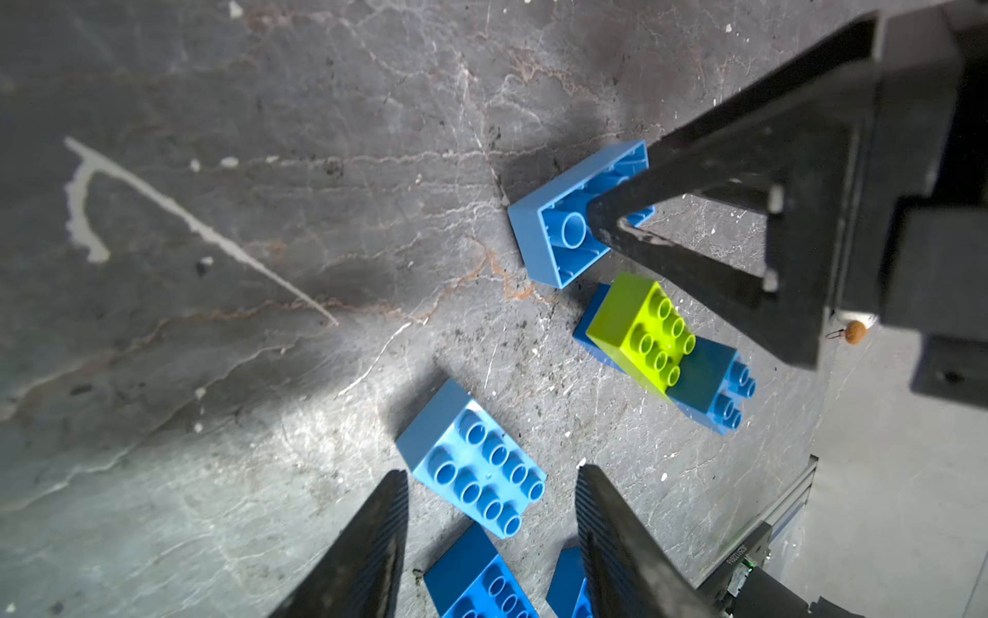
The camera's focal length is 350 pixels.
How much more forward travel do the fingers need to be level with the chunky blue plastic brick at (458,449)? (in inches) Roughly is fine. Just the number.
Answer: 1
How much more forward travel do the fingers need to be level with the lime-green long plastic brick at (639,331)? (in inches) Roughly is fine. Just the number.
Answer: 2
How much more forward travel do the fingers need to be level with the blue square studded brick at (715,382)? (in inches) Roughly is fine. Just the number.
Answer: 2
